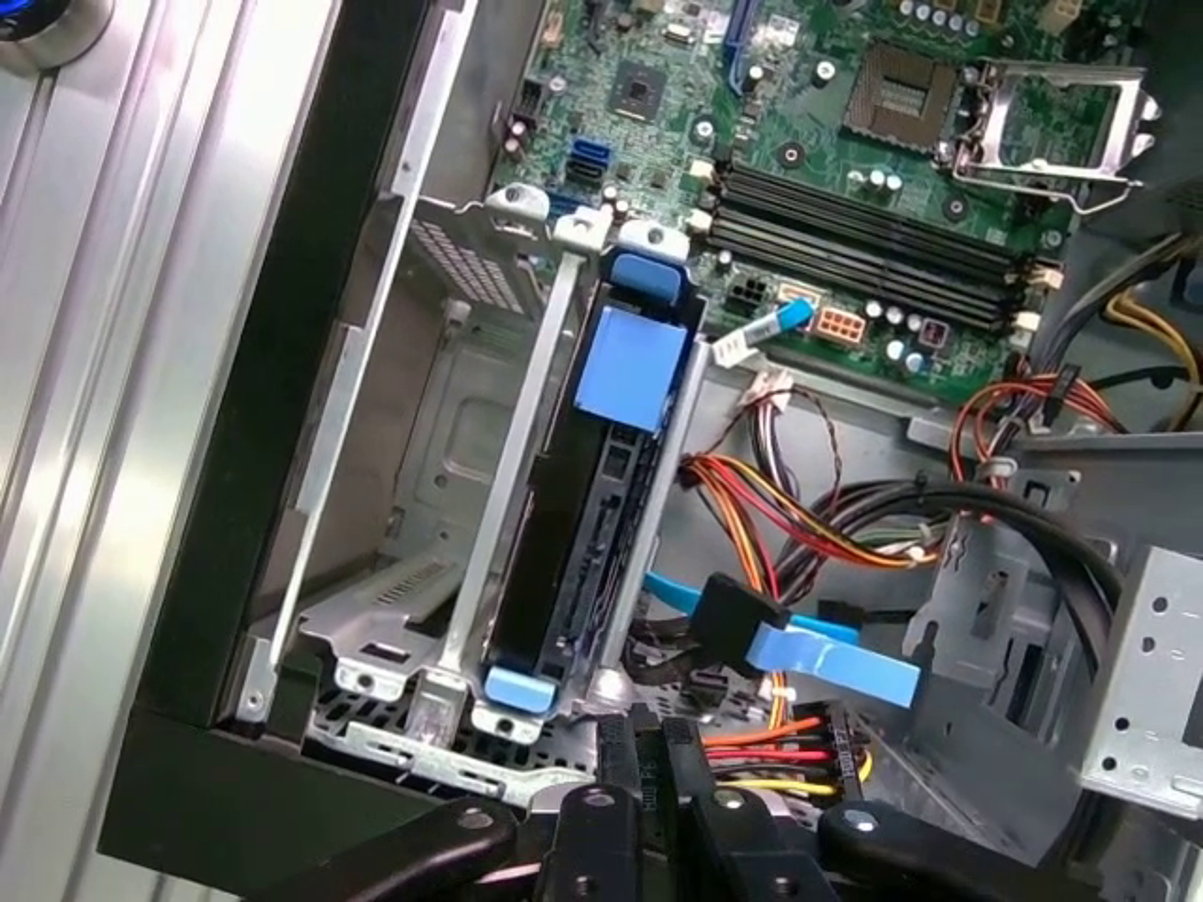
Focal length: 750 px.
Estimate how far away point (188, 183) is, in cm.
33.9
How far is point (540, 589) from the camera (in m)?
0.186
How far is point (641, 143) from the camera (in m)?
0.321
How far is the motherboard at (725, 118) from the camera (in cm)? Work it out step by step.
True size: about 24.3 cm
Edges: (529, 68), (1073, 209)
Size in pixels = sqrt((1073 - 529)^2 + (209 - 68)^2) = 562 px
Distance from the camera = focal length * true size / size in pixels = 750 * 24.3 / 562 = 32.4 cm
